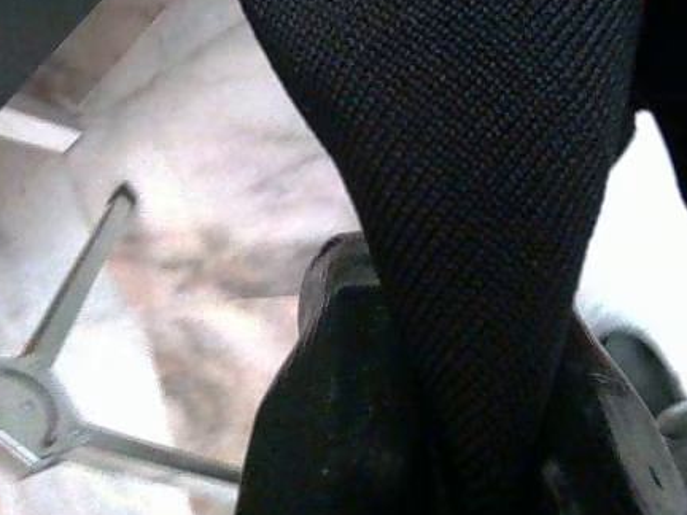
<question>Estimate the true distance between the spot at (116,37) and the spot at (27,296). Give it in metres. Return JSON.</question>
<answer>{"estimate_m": 0.339}</answer>
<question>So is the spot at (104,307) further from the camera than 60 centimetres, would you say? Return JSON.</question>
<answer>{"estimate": true}</answer>
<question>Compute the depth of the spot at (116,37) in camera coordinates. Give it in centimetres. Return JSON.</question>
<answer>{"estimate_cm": 80.5}</answer>
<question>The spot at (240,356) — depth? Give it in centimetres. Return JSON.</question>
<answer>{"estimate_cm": 74.4}</answer>
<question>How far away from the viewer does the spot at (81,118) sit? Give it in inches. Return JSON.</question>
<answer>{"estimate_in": 31.8}</answer>
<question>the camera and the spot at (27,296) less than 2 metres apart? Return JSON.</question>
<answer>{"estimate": true}</answer>
